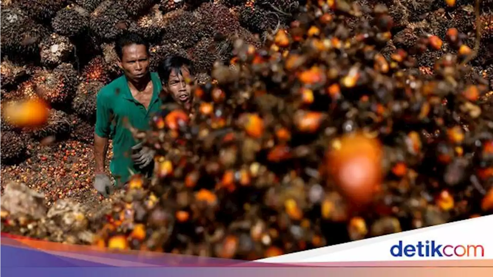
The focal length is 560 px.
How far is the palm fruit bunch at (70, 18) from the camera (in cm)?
444.1
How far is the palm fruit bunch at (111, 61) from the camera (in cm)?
449.2
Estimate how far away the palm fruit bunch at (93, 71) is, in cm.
460.5
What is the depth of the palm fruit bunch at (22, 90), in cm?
450.8
